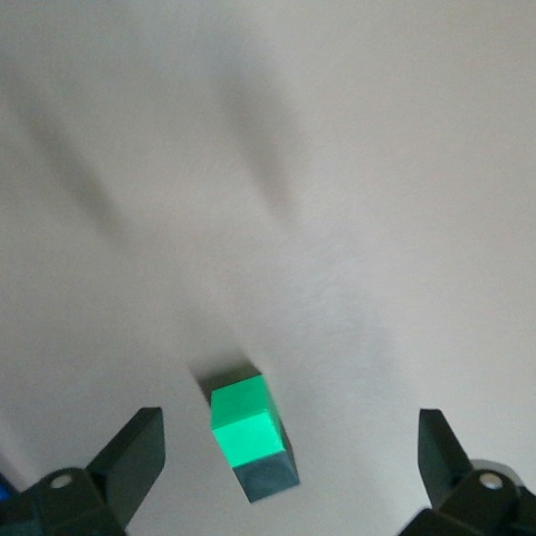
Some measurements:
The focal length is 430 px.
Prompt: How far the fingers are from the bright green cube @ [245, 418]?
Response: Around 0.075 m to the bright green cube @ [245, 418].

